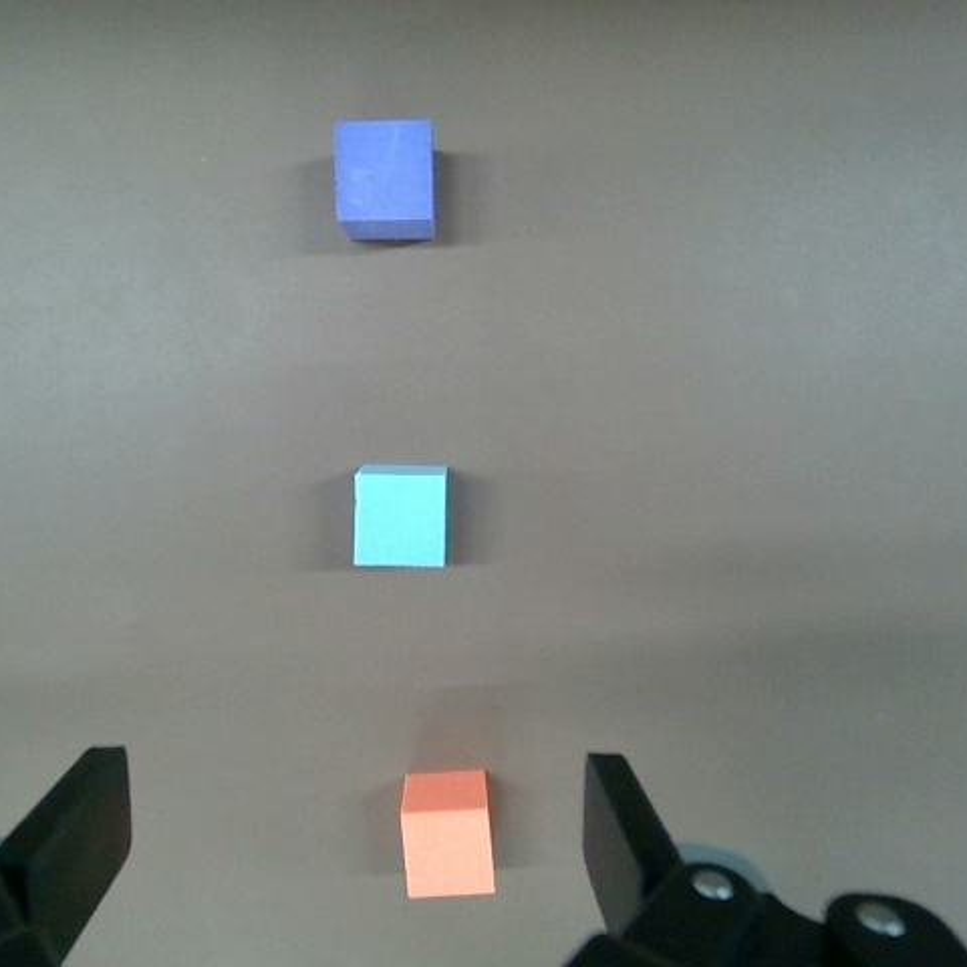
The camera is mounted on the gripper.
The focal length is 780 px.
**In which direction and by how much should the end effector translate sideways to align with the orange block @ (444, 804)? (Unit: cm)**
Right 3.4 centimeters

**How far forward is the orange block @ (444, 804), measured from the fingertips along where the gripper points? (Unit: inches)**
14.1 inches

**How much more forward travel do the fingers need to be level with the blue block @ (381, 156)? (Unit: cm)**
34.2 centimeters

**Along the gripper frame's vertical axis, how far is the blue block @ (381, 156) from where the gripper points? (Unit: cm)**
Up 22.5 centimeters

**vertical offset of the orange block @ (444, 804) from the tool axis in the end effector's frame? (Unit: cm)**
Down 20.5 centimeters

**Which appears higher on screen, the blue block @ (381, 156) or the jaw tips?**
The blue block @ (381, 156)

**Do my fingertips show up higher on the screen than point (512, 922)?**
Yes

